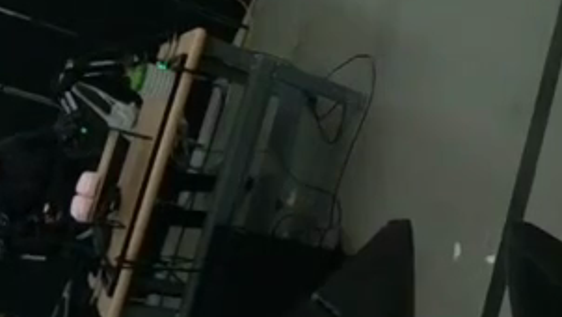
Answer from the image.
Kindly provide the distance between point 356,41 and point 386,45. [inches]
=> That's roughly 12.0 inches.
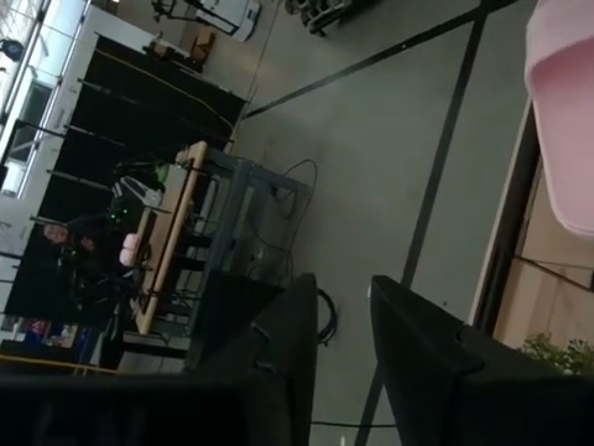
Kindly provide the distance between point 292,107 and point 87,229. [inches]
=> That's roughly 77.4 inches.
